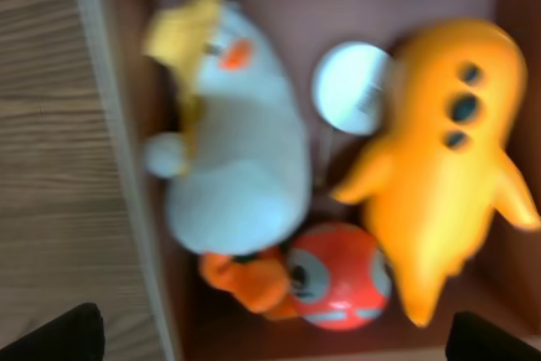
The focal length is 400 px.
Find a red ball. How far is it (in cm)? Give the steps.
Position in the image: (335, 257)
Opposite edges: (322, 223), (352, 327)
Apparent span = sqrt((352 - 322)^2 + (327 - 223)^2) = 108 px
Real span ≈ 5.5 cm
Depth = focal length * real span / apparent span = 400 * 5.5 / 108 = 20.4 cm
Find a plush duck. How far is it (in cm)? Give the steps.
Position in the image: (233, 161)
Opposite edges: (180, 7), (276, 304)
Apparent span = sqrt((276 - 180)^2 + (304 - 7)^2) = 312 px
Real span ≈ 15.2 cm
Depth = focal length * real span / apparent span = 400 * 15.2 / 312 = 19.5 cm
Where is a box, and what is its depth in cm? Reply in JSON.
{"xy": [319, 1], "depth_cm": 22.4}
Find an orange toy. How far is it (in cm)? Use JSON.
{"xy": [434, 175], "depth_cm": 18.8}
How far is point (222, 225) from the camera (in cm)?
18.7
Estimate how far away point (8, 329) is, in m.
0.301
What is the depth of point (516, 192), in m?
0.193
